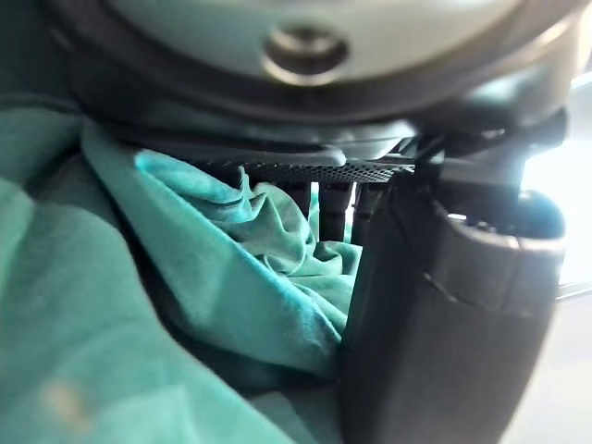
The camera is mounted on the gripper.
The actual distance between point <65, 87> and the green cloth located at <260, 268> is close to 5 centimetres.
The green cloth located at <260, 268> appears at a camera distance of 7 centimetres.
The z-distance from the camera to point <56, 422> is 4 centimetres.
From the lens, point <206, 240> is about 6 centimetres away.
